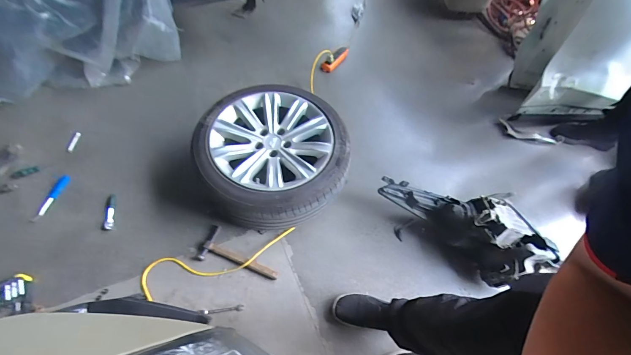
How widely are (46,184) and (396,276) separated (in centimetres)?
152.0

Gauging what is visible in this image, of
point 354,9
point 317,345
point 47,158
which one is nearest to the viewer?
point 317,345

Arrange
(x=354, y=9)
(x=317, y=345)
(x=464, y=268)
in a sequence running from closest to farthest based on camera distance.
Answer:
(x=317, y=345), (x=464, y=268), (x=354, y=9)

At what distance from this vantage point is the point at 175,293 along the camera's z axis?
1068 millimetres

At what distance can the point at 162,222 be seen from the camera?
1.203 m

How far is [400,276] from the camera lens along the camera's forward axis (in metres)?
1.154

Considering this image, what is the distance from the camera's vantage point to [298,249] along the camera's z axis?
1.182 meters

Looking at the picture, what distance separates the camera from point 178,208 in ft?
4.075

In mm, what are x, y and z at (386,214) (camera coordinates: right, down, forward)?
(309, 159, 1299)

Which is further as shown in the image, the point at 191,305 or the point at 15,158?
the point at 15,158

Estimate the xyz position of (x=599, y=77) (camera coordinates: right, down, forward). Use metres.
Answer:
(1.421, -0.497, 1.497)

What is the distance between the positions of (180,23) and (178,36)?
0.105m

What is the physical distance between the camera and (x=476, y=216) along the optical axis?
1118 millimetres

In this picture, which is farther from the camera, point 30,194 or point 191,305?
point 30,194

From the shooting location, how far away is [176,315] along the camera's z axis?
412mm

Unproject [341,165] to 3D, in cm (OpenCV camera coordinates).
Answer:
(9.6, -4.7, 112.2)

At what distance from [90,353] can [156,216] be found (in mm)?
960

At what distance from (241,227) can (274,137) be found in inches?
15.12

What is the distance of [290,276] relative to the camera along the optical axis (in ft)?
3.701

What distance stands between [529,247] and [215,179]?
3.625 feet

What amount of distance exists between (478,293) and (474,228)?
26.7 cm

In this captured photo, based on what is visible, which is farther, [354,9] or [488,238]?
[354,9]

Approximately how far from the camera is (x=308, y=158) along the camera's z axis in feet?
3.791
